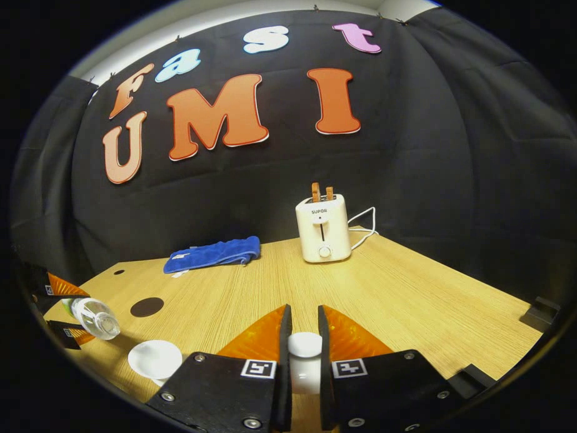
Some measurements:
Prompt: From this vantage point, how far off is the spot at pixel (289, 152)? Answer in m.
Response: About 0.645 m

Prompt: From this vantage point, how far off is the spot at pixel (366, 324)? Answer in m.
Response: About 0.227 m

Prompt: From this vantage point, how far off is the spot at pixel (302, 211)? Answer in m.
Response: About 0.478 m

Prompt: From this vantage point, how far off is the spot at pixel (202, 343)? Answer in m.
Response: About 0.224 m

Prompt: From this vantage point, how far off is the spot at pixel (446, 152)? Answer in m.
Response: About 0.495 m

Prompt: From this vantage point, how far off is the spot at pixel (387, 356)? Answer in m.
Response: About 0.062 m

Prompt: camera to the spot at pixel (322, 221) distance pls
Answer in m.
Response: About 0.450 m

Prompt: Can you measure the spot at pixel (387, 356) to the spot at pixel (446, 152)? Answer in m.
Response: About 0.753 m

